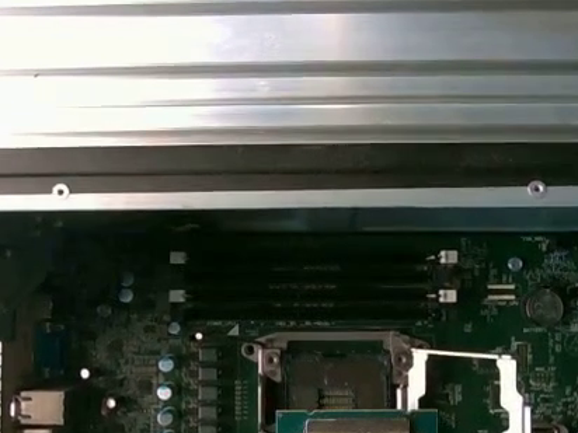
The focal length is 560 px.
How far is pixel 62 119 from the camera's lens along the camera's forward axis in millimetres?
351

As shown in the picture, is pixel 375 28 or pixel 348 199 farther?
pixel 375 28

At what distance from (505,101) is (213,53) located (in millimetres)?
177

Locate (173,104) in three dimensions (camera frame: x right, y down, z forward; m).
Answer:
(-0.069, -0.067, 0.346)

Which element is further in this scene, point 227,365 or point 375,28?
point 375,28

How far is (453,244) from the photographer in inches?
11.83

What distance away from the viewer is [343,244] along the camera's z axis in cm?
30.5

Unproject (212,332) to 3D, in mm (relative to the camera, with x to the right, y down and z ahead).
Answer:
(-42, 64, 304)

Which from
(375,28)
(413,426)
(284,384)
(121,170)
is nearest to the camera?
(413,426)

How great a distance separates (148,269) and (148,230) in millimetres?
23

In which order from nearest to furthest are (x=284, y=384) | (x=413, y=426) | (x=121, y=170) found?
(x=413, y=426)
(x=121, y=170)
(x=284, y=384)

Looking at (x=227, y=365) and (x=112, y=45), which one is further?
(x=112, y=45)

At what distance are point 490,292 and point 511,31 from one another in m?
0.16

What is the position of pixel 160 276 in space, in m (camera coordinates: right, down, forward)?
(-0.071, 0.034, 0.311)

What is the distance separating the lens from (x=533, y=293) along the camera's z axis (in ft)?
0.95

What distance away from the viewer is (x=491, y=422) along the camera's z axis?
285 mm

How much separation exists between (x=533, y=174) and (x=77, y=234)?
0.25m

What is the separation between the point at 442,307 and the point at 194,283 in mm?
136

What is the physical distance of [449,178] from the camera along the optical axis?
157mm

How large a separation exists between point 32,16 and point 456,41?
259mm

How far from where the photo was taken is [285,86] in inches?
13.42

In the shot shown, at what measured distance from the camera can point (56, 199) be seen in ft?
0.55

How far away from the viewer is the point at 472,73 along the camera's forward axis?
1.087 ft
